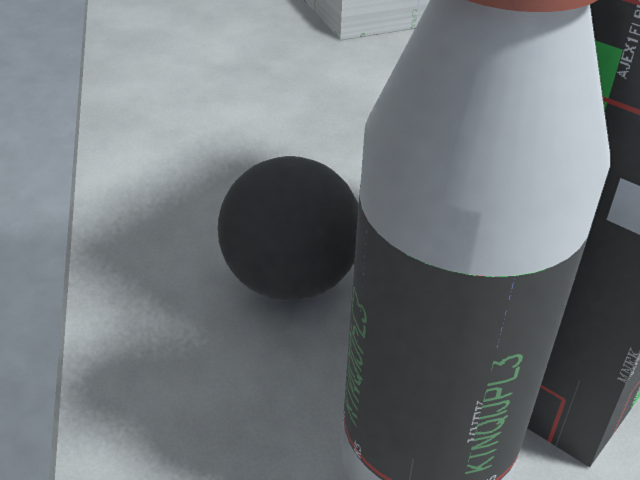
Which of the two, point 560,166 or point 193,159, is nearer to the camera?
point 560,166

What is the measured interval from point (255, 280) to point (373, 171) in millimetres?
104

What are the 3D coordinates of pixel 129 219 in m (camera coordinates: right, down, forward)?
(-0.073, -0.008, 0.301)

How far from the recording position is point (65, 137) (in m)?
1.495

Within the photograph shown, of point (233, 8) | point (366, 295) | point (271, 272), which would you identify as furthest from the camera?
point (233, 8)

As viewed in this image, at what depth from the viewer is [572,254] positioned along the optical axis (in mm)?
152

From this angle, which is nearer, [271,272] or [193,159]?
[271,272]

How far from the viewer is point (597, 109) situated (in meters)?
0.140

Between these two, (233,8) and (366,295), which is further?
(233,8)

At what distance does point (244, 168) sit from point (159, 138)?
0.147 feet

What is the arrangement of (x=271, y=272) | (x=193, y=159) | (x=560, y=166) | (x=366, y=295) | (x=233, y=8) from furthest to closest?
1. (x=233, y=8)
2. (x=193, y=159)
3. (x=271, y=272)
4. (x=366, y=295)
5. (x=560, y=166)

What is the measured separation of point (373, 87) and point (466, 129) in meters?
0.258

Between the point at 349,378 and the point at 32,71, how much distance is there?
5.488 feet

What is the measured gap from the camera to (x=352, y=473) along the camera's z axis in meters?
0.211

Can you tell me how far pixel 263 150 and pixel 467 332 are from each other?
200 mm

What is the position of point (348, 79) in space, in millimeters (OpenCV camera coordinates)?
(14, -80, 391)

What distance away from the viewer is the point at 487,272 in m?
0.146

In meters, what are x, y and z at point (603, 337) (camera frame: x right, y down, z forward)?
(0.070, 0.024, 0.194)

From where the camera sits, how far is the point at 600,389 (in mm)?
203

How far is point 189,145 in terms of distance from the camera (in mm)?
342

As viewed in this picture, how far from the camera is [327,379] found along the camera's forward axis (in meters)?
0.242

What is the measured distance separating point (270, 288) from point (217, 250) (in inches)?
1.88

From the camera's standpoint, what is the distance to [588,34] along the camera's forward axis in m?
0.133
